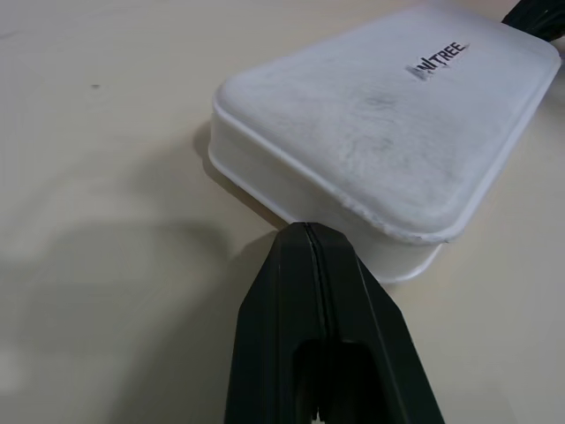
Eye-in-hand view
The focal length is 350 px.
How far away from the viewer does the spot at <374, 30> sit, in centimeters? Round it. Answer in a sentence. From where the picture was taken, the spot at <374, 30> is about 15 centimeters away.
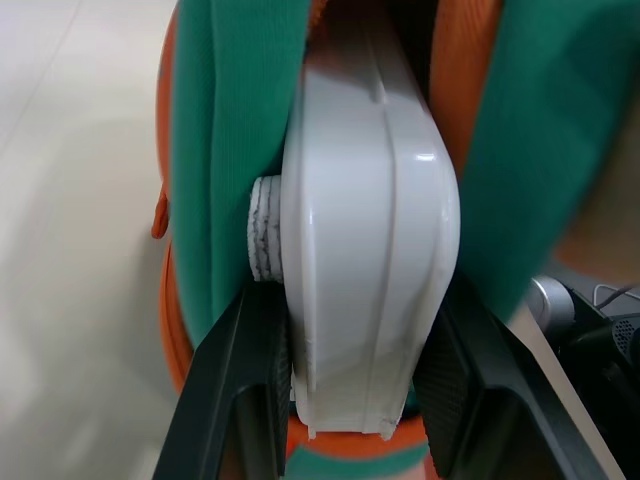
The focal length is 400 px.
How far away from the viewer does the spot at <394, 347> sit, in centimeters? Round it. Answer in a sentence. From where the picture was taken, the spot at <394, 347> is about 7 centimeters away.
